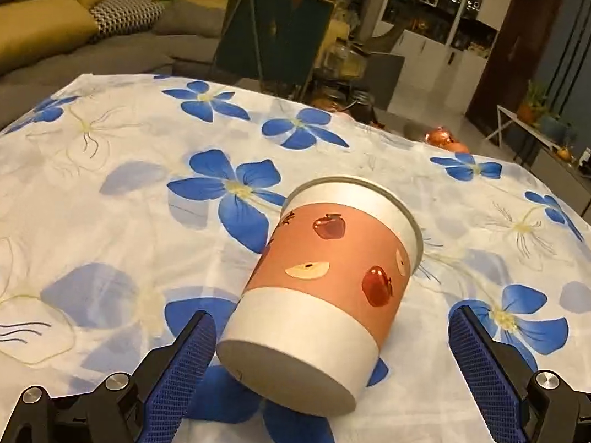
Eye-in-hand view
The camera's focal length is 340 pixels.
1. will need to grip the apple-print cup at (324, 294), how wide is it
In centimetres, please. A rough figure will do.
5 cm
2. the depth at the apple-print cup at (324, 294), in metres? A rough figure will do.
0.10 m
